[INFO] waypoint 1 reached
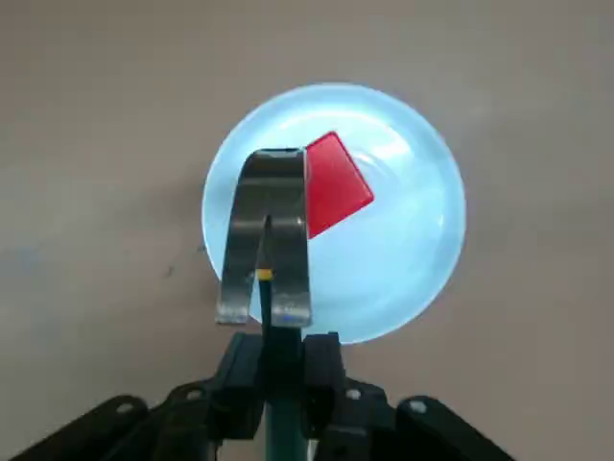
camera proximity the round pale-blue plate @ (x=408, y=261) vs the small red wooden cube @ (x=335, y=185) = the small red wooden cube
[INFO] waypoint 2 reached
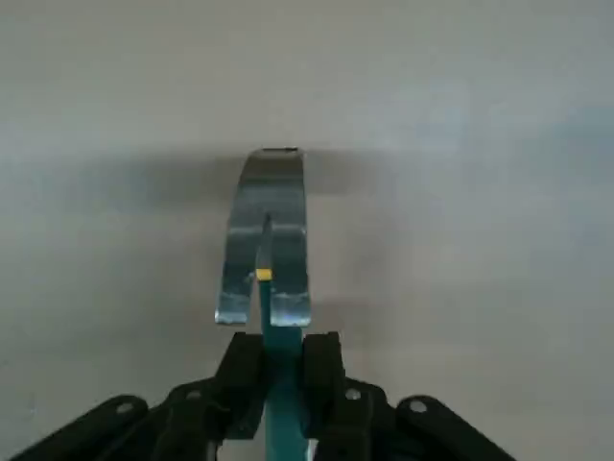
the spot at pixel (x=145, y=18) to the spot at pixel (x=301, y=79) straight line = 8.3cm
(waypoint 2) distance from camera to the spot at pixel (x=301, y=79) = 18.8cm
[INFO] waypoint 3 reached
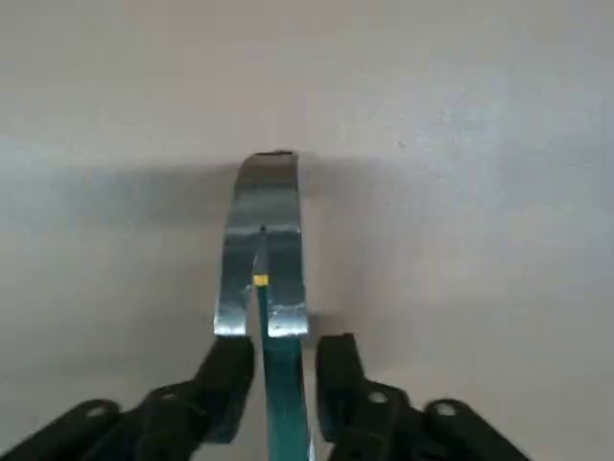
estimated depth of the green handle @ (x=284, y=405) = 12.7cm
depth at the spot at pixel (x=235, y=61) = 17.6cm
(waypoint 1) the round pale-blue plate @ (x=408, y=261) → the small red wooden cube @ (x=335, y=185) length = 9.3cm
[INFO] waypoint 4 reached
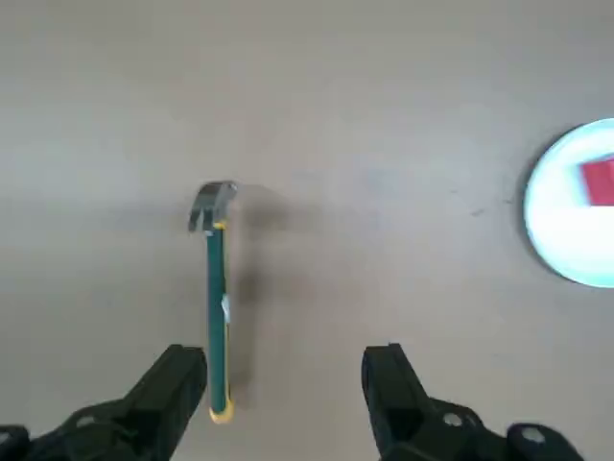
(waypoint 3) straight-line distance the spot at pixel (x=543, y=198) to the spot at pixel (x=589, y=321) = 7.1cm
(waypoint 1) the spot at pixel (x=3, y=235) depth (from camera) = 29.6cm
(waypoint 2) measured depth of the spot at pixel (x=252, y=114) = 19.2cm
